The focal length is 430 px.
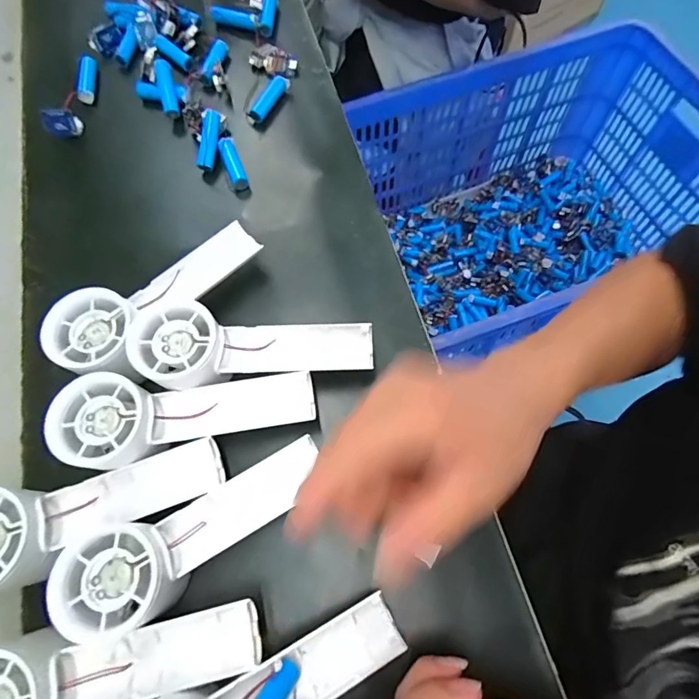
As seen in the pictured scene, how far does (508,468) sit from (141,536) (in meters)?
0.199

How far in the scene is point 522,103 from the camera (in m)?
0.763

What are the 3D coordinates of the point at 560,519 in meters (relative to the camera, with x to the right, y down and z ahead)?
(0.195, 0.157, 0.395)

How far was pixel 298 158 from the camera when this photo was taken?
408 mm

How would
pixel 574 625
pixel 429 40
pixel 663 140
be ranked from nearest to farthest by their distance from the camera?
pixel 574 625 → pixel 429 40 → pixel 663 140

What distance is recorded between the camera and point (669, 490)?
0.377 meters

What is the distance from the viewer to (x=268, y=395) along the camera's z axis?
0.943ft

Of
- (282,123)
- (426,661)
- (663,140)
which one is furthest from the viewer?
(663,140)

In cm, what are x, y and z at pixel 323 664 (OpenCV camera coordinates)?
(-1.5, 18.5, 25.2)

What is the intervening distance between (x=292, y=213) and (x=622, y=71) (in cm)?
71.2

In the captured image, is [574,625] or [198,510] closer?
[198,510]

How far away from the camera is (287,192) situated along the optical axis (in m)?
0.394

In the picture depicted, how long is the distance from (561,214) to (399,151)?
0.349 metres

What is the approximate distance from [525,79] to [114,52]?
2.034 ft

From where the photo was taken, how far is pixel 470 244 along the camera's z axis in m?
0.823

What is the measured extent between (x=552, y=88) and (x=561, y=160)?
183 millimetres

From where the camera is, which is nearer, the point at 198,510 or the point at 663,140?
the point at 198,510

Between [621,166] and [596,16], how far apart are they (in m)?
1.266

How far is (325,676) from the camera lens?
9.71 inches

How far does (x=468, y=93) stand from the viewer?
700 millimetres

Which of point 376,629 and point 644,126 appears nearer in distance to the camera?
point 376,629

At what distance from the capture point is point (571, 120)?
0.828 meters

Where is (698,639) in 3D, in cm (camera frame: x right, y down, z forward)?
(20.3, 16.9, 25.0)
